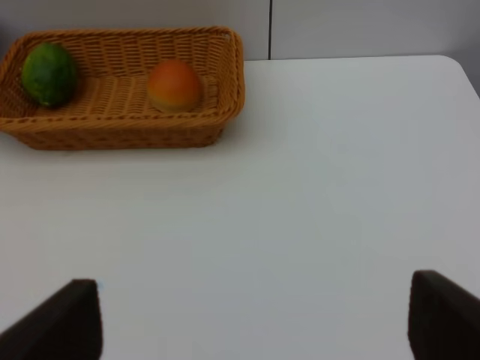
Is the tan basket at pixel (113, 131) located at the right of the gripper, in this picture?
No.

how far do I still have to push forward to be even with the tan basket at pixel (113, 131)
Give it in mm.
About 389 mm.

